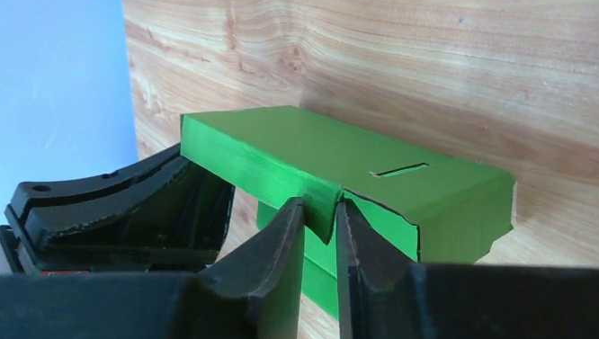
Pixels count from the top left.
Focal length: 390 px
<question>From where this photo was taken, how far away is the point at (331, 338)?</question>
<answer>~30 cm.</answer>
<question>Does the camera see the point at (367, 58) at a greater distance than the point at (378, 242)?</question>
<answer>Yes.</answer>
<question>How much distance separates the camera from the point at (71, 80)?</question>
<answer>~59 cm.</answer>
<question>Who is nearer to the camera, the point at (220, 223) or the point at (177, 101)?</question>
<answer>The point at (220, 223).</answer>
<question>From the camera, how far is the point at (367, 96)?</question>
<answer>~22 cm.</answer>
<question>For the log: distance between the point at (331, 338) and the point at (367, 96)?</question>
<answer>~19 cm.</answer>
<question>What is the distance between the point at (220, 223) and the point at (177, 101), measured point to point?</question>
<answer>~26 cm.</answer>
